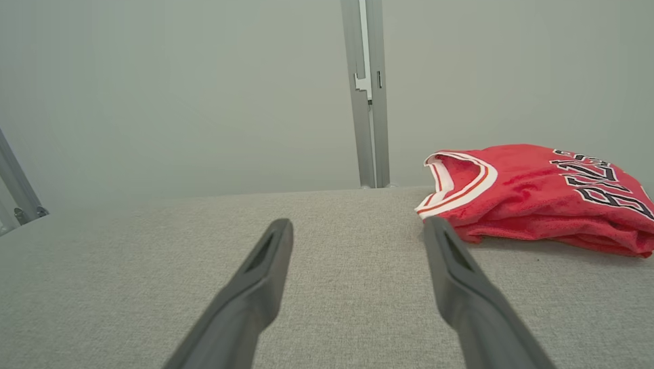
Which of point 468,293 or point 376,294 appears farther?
point 376,294

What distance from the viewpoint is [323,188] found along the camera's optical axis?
843mm

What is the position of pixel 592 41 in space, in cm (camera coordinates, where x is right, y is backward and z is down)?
(50.5, -60.7, -27.4)

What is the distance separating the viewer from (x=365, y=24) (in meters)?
0.679

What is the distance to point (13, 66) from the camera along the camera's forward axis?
0.839 m

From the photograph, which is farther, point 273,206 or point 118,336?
point 273,206

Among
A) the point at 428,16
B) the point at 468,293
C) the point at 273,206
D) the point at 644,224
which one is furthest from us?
the point at 428,16

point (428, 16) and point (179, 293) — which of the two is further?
point (428, 16)

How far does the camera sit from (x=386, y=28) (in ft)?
2.207

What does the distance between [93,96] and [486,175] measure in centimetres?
90.4

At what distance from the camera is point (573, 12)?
0.595 metres

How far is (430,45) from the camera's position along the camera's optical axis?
0.669m

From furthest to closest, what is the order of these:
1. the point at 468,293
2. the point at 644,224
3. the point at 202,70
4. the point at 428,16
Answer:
the point at 202,70
the point at 428,16
the point at 644,224
the point at 468,293

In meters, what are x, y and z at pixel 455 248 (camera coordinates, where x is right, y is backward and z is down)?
(0.036, -0.090, 0.018)

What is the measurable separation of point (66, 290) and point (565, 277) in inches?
19.52

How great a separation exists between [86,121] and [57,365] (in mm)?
768

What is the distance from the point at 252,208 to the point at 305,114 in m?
0.349

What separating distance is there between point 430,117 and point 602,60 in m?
0.340

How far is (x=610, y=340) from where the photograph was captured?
0.216 metres

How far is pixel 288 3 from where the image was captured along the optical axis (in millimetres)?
686

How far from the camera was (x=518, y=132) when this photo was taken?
0.702m

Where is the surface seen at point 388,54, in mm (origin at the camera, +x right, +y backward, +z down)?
(129, -691, -265)

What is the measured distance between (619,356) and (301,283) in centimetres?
24.9
